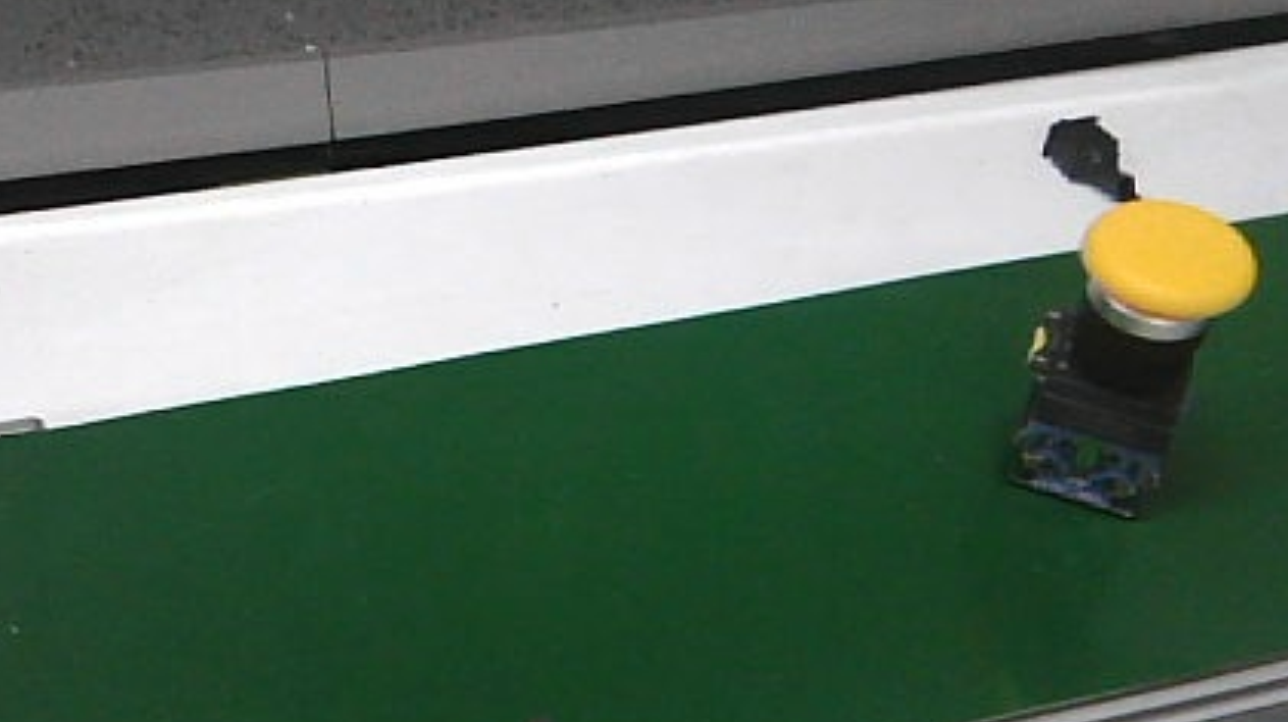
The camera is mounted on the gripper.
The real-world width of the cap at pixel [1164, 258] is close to 3.8 cm.
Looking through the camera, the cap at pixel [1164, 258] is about 35.3 cm away.
